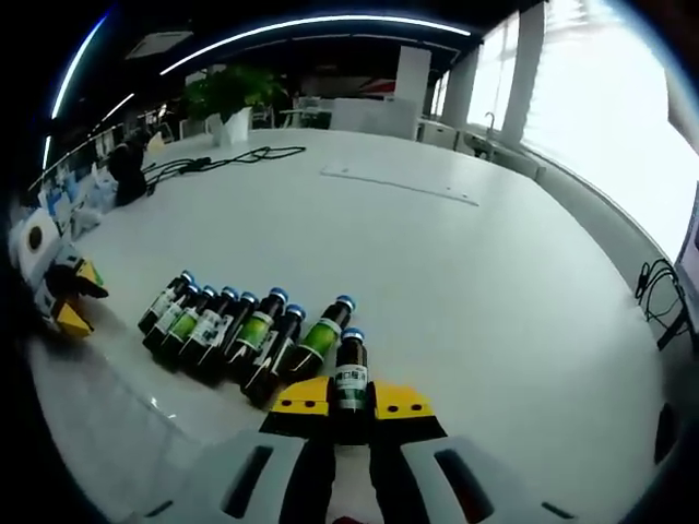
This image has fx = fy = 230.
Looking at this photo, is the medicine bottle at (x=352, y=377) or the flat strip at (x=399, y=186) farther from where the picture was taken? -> flat strip
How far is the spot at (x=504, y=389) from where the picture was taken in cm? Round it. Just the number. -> 13
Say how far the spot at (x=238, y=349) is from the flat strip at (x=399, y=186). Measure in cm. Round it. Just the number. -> 36
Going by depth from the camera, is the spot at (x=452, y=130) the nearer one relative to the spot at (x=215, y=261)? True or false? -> False.
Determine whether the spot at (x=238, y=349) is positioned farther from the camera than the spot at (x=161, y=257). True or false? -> False.
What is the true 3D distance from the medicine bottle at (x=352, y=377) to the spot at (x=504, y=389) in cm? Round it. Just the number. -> 11
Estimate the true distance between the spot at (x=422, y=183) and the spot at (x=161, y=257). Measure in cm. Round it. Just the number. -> 43
